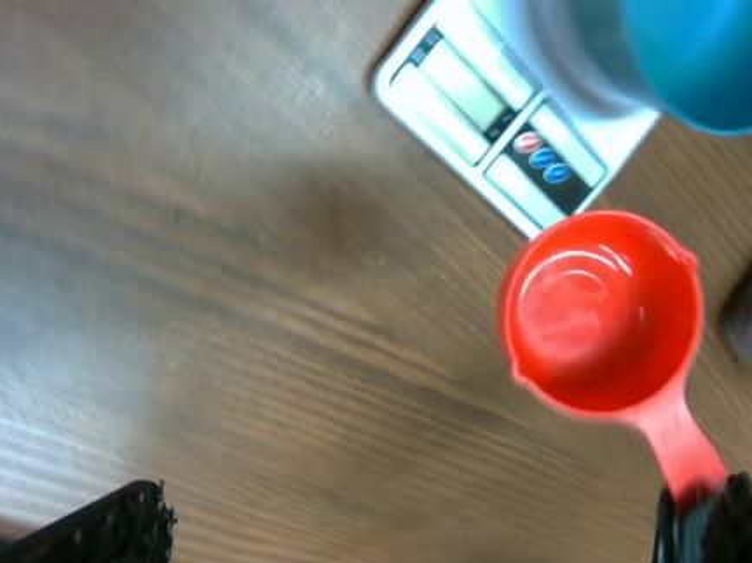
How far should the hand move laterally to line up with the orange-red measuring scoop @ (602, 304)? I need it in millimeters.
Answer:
53 to the right
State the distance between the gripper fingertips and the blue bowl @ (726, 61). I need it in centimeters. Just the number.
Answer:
32.6
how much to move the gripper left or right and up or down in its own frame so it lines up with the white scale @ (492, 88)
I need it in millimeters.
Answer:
25 to the right, 48 up
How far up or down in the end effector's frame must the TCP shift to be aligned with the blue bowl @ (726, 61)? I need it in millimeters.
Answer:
61 up
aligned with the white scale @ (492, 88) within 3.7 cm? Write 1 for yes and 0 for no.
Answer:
0
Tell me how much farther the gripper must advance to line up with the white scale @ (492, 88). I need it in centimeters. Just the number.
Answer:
25.2
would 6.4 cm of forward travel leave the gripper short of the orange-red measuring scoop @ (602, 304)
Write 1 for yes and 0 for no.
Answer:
1
